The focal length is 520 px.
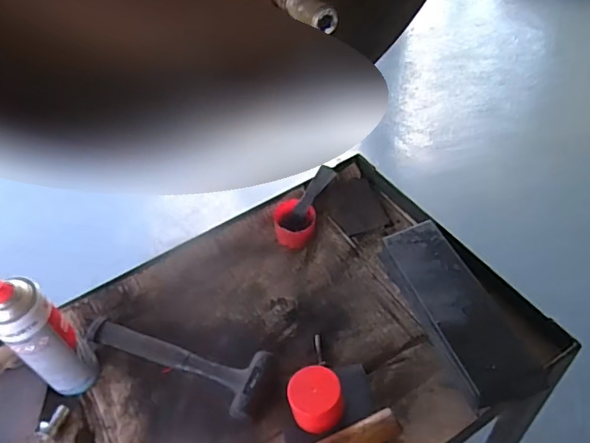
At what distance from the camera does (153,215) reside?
2.015 meters

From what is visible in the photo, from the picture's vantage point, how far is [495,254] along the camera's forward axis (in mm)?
2095

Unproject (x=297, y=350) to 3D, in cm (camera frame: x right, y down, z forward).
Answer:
(0.3, 17.9, 71.3)

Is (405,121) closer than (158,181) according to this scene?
No

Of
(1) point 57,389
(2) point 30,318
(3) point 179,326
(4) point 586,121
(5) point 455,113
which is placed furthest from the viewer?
(5) point 455,113

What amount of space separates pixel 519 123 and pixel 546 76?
0.429 m

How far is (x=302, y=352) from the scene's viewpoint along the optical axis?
2.335 ft

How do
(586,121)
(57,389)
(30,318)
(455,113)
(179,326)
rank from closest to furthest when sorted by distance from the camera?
(30,318) → (57,389) → (179,326) → (586,121) → (455,113)

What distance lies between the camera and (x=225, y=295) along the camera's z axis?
774mm

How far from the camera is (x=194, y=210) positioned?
77.83 inches

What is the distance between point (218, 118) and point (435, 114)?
3.061 feet

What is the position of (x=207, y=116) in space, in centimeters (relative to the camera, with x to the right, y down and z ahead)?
(-34.2, -41.1, 203.2)

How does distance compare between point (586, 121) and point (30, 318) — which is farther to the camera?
point (586, 121)

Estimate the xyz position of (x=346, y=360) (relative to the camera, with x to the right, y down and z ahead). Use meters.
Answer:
(0.068, 0.185, 0.690)

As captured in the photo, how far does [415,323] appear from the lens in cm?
71.8

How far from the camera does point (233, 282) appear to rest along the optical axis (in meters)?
0.792

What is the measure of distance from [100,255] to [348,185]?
4.492 ft

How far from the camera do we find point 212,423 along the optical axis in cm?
64.4

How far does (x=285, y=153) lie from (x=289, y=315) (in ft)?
4.447

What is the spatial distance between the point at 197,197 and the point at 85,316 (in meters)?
1.277

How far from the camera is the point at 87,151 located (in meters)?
2.136

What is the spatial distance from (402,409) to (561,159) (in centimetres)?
151.2
